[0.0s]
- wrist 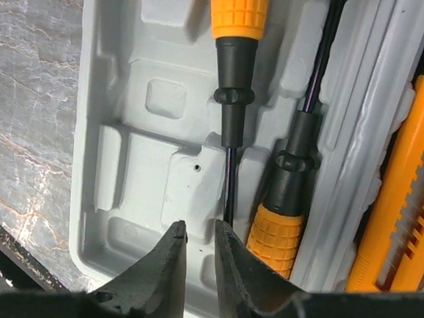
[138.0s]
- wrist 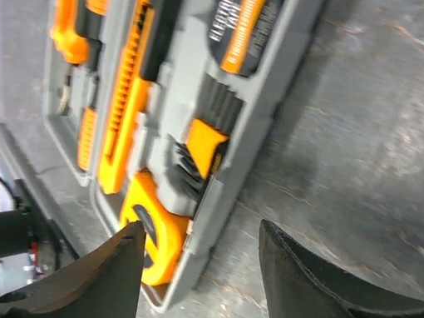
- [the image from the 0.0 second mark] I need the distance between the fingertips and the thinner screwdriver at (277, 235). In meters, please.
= 0.03
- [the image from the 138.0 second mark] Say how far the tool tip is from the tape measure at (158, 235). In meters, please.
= 0.06
